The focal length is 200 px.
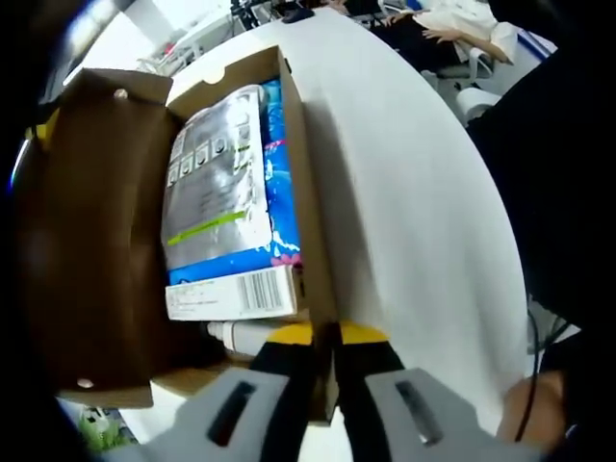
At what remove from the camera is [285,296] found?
0.109m

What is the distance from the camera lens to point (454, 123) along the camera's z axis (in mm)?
171

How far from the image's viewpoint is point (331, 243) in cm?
17.3

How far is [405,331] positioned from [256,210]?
150 millimetres

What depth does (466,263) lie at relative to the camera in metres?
0.144

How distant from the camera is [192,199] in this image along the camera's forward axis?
14.6cm

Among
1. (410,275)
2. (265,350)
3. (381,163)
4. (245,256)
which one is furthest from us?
(381,163)

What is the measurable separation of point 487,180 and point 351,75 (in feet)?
0.709

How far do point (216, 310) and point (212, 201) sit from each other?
81 millimetres

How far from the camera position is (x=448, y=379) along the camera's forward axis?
0.122 metres

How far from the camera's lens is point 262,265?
0.125 m

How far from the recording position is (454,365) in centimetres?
12.5

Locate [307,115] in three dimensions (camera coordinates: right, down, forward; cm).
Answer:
(-1.6, -13.7, 21.0)

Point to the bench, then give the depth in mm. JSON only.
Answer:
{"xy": [414, 212], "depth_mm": 164}

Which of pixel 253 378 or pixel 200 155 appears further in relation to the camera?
pixel 200 155

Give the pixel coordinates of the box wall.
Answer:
[310,231]

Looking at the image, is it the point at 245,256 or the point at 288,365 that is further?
the point at 245,256

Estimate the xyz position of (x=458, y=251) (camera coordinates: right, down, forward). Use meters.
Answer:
(0.121, 0.017, 0.148)

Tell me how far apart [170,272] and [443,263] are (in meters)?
0.238

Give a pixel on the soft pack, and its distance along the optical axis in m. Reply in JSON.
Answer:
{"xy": [225, 188], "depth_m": 0.139}
